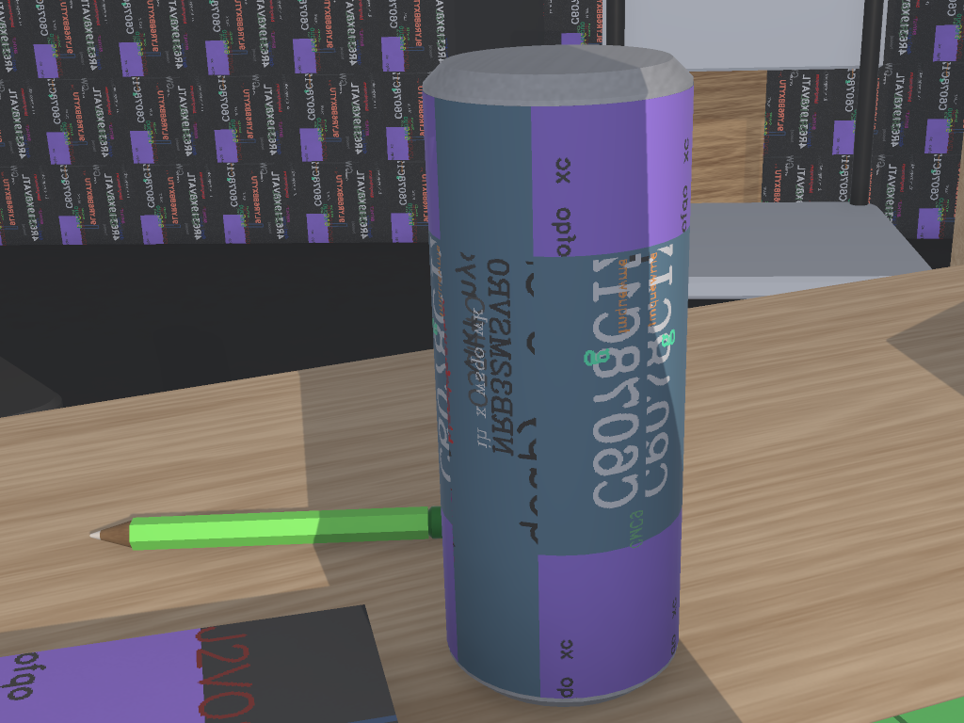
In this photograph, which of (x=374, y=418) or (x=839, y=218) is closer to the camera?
(x=374, y=418)

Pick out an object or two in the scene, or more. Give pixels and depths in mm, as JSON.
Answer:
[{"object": "pencil", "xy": [276, 528], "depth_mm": 344}]

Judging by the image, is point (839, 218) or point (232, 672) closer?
point (232, 672)

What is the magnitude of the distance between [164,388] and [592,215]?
8.132 feet

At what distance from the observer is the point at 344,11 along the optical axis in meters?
3.436

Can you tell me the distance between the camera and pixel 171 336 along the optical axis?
9.600ft

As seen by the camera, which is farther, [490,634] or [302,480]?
[302,480]

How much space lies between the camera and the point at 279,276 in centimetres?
336.0

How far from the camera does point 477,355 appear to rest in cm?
25.0

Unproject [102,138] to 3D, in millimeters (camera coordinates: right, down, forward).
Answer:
(-1070, -627, 3613)

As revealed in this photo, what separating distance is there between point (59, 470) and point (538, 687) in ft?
0.639

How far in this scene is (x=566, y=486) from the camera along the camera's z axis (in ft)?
0.830

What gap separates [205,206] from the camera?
3658mm

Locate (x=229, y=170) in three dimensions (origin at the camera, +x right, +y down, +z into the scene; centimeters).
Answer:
(-71.3, -53.7, 361.5)

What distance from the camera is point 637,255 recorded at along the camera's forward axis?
24.1cm

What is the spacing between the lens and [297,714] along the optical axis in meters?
0.247

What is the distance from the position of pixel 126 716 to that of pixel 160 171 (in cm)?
354.1

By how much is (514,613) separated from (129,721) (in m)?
0.079
